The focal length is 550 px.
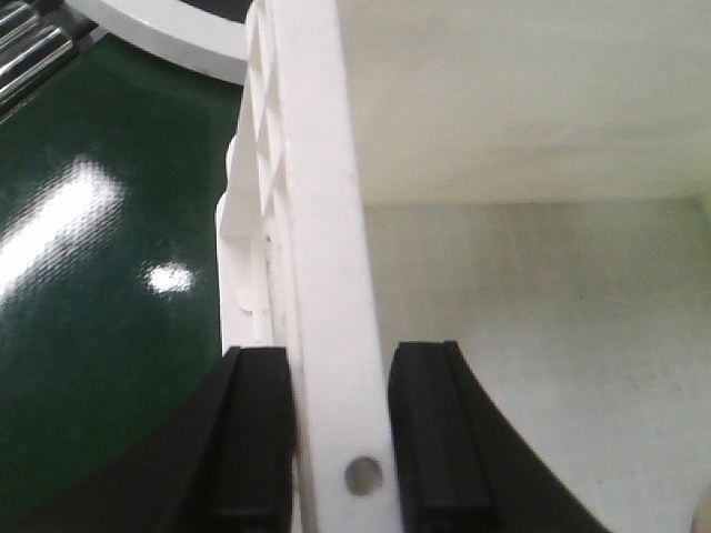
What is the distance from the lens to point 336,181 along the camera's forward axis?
11.2cm

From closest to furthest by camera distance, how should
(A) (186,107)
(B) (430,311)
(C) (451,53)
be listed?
1. (C) (451,53)
2. (B) (430,311)
3. (A) (186,107)

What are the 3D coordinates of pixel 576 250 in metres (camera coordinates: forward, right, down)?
(0.381, 0.157, 0.003)

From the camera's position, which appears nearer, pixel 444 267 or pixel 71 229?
pixel 444 267

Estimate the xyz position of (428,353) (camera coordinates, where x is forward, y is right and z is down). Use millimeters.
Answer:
(101, 15, 20)

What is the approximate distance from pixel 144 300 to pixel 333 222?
0.325 m

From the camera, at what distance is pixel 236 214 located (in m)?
0.335

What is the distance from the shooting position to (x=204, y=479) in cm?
7.5

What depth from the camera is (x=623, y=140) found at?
30.5cm

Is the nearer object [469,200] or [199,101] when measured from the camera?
[469,200]

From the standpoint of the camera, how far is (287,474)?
8.2cm

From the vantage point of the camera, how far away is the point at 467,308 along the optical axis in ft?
1.138

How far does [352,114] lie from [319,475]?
0.586 feet

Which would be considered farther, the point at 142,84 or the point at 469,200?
the point at 142,84

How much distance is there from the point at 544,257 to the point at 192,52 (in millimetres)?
324

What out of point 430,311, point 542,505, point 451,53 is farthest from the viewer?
point 430,311

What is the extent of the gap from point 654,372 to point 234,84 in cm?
39.4

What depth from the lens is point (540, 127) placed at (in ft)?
0.896

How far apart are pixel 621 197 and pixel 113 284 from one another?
37.1cm

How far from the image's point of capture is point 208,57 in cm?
46.1

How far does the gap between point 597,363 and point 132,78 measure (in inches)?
16.80

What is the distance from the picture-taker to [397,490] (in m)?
0.090

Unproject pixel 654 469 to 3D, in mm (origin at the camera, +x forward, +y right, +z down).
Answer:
(347, 191, 139)
